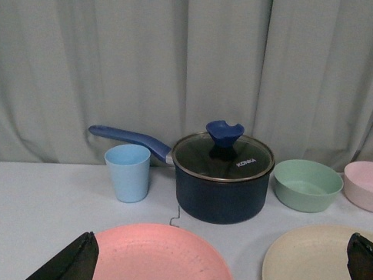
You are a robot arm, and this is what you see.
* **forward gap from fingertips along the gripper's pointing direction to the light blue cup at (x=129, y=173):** 35 centimeters
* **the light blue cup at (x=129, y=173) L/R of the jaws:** Left
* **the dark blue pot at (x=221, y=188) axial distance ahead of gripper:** 30 centimeters
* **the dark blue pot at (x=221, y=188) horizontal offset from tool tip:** 4 centimeters to the right
